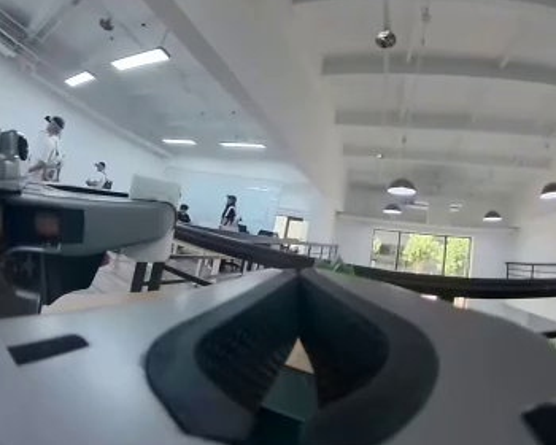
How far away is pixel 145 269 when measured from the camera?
4.446ft

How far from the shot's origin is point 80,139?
15.978ft

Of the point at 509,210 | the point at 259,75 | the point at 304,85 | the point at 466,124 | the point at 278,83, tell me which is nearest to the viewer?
the point at 259,75

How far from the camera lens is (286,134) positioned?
100.93 inches

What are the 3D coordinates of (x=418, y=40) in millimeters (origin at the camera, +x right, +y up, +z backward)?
(1772, 2173, -2117)

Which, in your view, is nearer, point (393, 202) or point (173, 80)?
point (173, 80)

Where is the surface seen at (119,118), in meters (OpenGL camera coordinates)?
(-4.151, 2.441, -5.221)

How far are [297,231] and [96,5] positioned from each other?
5.899m

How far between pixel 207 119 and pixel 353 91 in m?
3.899

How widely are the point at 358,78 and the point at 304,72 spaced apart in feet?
3.531

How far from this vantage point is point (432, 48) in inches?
87.20

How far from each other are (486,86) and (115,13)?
5853mm

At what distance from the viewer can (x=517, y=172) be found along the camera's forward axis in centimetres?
435.4

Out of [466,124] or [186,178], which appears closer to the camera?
[466,124]

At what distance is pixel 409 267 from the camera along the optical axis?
5.885m

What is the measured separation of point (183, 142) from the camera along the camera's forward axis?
578.2 cm

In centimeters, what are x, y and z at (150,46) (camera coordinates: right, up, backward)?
(-228.4, 283.4, -312.8)

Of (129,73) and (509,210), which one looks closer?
(129,73)

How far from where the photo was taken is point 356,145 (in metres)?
5.406

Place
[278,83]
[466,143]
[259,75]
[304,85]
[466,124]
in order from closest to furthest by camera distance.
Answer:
[259,75], [278,83], [304,85], [466,124], [466,143]

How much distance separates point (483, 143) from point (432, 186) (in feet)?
6.016

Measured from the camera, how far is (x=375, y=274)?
885 mm

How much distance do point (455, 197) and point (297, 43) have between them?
569.9cm
